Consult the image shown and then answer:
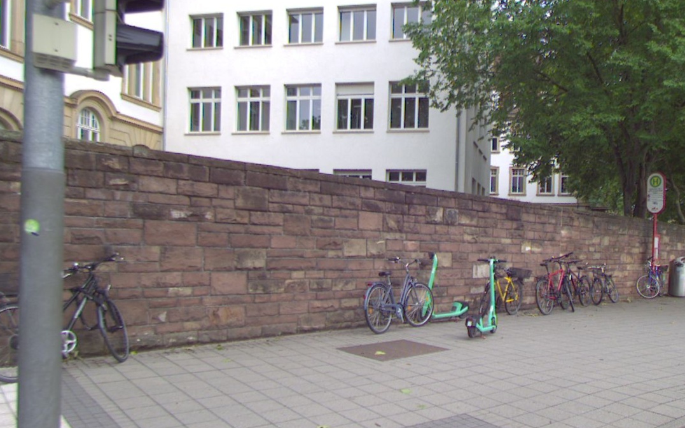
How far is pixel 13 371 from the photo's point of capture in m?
6.20

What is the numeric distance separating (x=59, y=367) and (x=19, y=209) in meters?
1.57

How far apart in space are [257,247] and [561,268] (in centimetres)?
732

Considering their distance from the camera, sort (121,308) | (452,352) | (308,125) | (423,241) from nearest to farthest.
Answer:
(121,308), (452,352), (423,241), (308,125)

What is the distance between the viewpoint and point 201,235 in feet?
26.1

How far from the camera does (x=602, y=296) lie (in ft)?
51.8

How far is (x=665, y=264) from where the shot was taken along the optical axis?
58.5 ft

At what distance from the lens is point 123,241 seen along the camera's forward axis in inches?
288

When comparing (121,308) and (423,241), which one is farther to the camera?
(423,241)

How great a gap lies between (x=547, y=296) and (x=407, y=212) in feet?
12.6

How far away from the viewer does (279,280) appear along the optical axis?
873cm

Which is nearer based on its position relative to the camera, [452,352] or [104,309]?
[104,309]

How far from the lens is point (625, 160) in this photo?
887 inches

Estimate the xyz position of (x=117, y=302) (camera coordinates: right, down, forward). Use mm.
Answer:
(-2483, 959, 7270)

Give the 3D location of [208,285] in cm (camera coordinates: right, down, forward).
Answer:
(-165, 86, 801)

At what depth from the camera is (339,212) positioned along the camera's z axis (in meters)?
9.51

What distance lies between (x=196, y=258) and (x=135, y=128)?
2125 cm

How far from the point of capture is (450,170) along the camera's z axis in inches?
982

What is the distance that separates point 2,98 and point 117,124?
5.46 m

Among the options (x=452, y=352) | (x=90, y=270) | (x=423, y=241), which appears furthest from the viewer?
(x=423, y=241)

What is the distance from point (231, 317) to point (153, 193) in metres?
1.79

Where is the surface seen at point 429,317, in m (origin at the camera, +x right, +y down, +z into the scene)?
(1.44, 1.64, 10.24)
